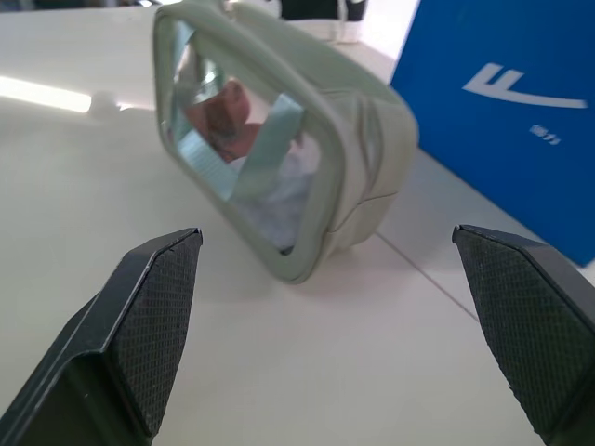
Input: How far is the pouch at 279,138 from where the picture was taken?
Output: Roughly 22.9 cm from the viewpoint.
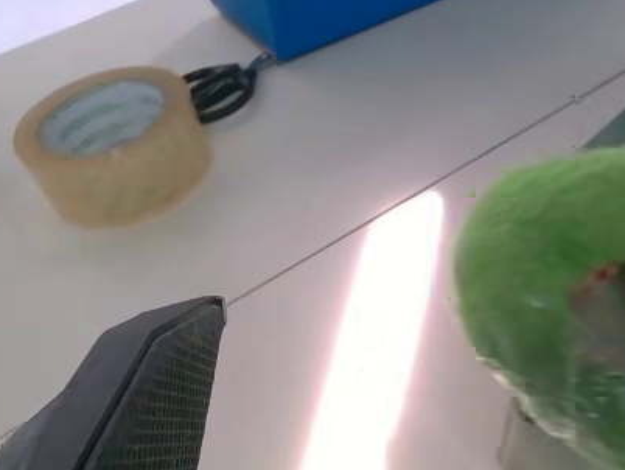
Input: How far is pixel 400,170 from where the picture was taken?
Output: Roughly 36.3 cm from the viewpoint.
